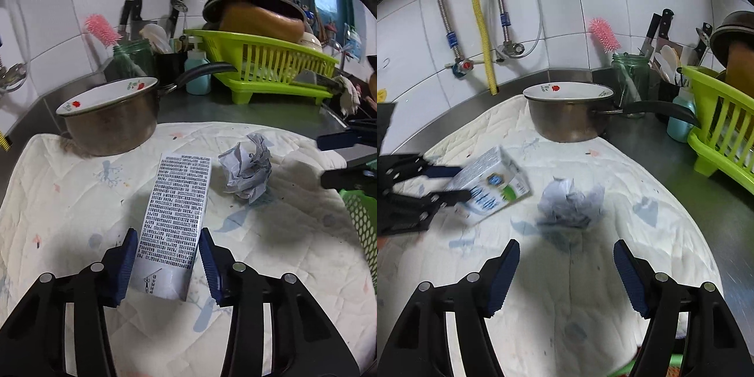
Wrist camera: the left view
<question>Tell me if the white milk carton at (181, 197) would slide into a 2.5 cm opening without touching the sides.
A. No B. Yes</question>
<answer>A</answer>
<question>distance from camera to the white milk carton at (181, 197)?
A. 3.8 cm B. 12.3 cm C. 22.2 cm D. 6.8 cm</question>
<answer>B</answer>
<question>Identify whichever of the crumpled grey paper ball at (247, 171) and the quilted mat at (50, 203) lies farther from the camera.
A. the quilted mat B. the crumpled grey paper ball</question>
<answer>A</answer>
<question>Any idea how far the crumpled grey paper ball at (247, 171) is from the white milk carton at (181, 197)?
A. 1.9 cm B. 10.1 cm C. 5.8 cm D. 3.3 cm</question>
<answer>B</answer>
